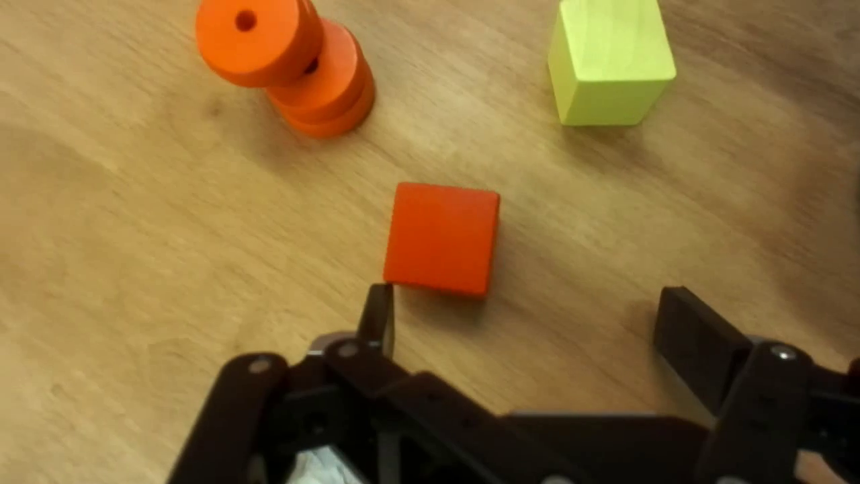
To grasp the red-orange block at (446, 216), what opening width is needed? Roughly is fine.

0.03 m.

